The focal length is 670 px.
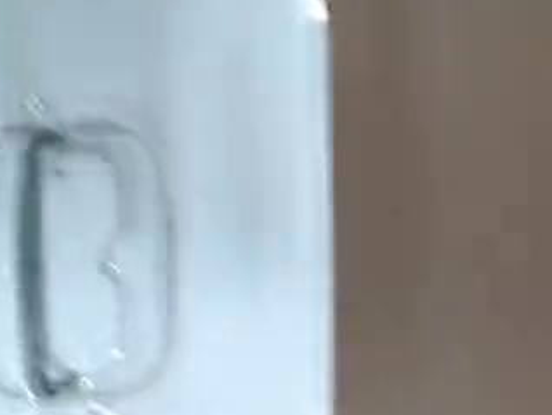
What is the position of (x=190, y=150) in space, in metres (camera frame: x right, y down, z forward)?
(-0.038, -0.025, 0.302)

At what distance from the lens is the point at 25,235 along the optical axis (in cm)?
29.5

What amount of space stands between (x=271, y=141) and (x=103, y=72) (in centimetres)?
8.1

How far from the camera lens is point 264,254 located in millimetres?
302

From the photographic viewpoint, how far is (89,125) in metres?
0.299

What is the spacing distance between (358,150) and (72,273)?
14.1 cm

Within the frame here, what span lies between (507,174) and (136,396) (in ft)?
0.651

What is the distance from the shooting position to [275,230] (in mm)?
303

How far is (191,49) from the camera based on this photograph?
0.304 m

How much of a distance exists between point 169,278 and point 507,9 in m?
0.199

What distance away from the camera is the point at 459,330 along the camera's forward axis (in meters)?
0.311

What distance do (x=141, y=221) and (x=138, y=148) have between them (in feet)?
0.106

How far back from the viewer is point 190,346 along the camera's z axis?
11.73 inches

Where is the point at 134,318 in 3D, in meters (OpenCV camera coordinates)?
(-0.064, 0.050, 0.297)

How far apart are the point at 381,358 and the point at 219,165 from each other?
0.115m

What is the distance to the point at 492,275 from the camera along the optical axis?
31.3 cm

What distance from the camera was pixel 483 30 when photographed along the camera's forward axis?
1.050 feet

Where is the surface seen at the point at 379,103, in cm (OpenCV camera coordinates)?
(4.7, -4.7, 31.4)
